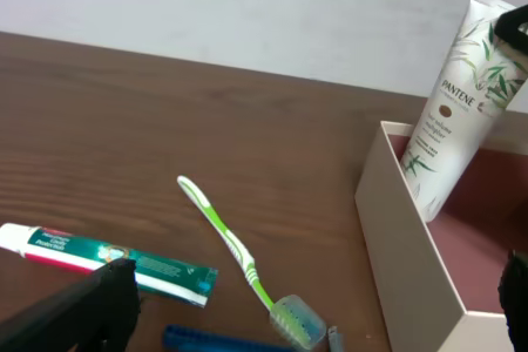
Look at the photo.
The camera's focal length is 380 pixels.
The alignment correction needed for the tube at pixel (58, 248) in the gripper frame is 169 mm left and 102 mm down.
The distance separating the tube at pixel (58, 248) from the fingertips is 232 mm.
